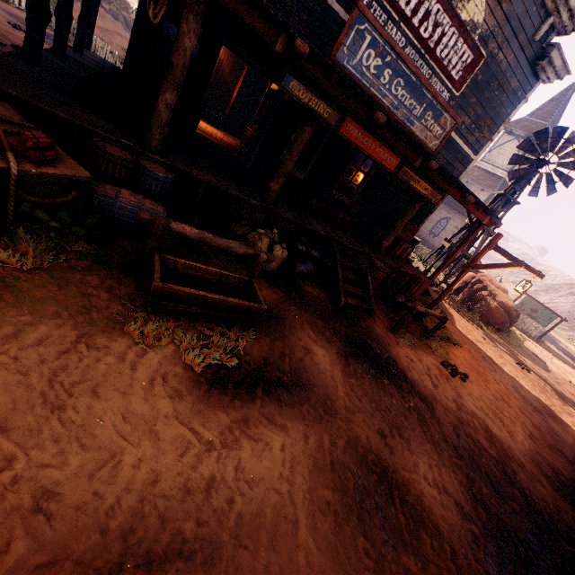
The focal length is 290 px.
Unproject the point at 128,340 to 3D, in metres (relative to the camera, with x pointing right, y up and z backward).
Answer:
(-1.69, -0.56, -3.06)

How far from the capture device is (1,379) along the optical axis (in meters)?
2.21

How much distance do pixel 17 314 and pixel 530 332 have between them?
2702 centimetres

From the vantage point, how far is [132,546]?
6.17ft

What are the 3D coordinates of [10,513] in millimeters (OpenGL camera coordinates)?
(-1656, -1350, -1718)

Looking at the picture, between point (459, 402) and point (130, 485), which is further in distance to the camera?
point (459, 402)

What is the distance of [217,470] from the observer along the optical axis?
8.22 ft

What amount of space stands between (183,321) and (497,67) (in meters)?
10.9

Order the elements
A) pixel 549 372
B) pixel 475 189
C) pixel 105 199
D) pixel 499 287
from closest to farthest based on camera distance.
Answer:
pixel 105 199
pixel 549 372
pixel 499 287
pixel 475 189

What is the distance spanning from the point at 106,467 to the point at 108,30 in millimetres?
29740

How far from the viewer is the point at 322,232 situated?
7.29 meters

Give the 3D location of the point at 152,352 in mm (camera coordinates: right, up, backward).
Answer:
(-1451, -699, -3086)

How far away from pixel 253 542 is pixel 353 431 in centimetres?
192

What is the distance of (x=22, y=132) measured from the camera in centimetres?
354

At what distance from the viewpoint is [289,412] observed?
3.47m

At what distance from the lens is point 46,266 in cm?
325

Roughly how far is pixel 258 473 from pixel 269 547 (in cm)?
53

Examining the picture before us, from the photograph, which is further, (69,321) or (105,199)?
(105,199)

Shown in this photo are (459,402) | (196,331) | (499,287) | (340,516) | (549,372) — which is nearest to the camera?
(340,516)

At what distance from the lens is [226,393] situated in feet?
10.5

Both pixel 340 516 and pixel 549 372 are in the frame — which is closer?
pixel 340 516

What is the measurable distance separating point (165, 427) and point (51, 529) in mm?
911

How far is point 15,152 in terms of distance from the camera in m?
3.17
